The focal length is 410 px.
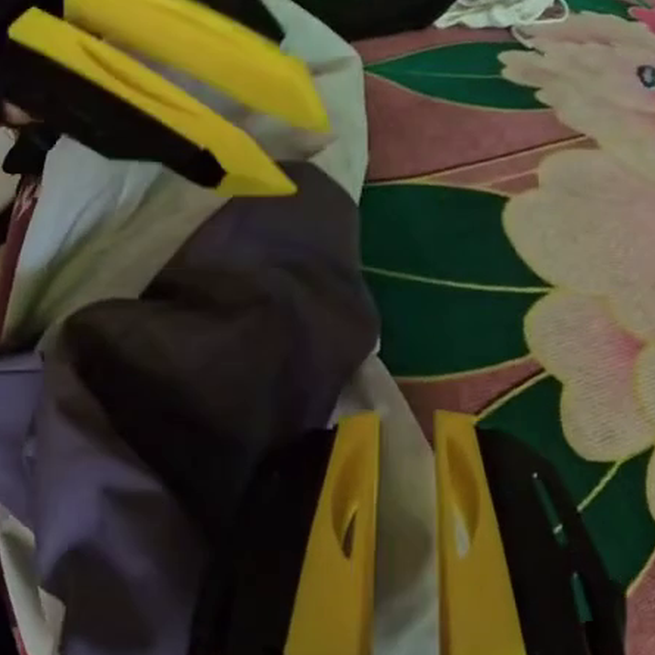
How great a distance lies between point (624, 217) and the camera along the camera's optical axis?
0.297m

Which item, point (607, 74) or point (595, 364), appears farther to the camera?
point (607, 74)

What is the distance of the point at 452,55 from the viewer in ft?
1.451

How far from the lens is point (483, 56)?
0.436 meters

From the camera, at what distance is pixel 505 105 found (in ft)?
1.257

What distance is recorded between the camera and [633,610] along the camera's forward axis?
16.3 cm

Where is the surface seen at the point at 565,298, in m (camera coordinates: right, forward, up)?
(0.173, 0.271, 0.028)

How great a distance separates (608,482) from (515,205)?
231 mm

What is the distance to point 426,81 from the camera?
0.416 meters

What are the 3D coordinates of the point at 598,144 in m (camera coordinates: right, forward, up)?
(0.259, 0.343, 0.200)

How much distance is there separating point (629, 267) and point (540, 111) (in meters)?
0.208

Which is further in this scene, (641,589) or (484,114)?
(484,114)

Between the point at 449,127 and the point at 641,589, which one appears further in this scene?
the point at 449,127

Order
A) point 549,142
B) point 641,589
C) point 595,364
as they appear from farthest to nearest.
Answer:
point 549,142
point 595,364
point 641,589

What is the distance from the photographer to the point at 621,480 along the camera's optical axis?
0.203 m

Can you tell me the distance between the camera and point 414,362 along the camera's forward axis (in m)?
0.267

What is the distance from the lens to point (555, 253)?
289mm

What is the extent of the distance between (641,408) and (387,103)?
37.1 cm

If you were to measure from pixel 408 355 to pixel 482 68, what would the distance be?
0.383m

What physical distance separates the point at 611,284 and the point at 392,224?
0.179 m

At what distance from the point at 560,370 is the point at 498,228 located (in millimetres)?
126

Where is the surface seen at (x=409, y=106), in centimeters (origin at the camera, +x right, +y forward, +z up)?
(7.5, 39.6, 23.1)

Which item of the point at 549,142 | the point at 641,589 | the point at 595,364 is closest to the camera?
the point at 641,589
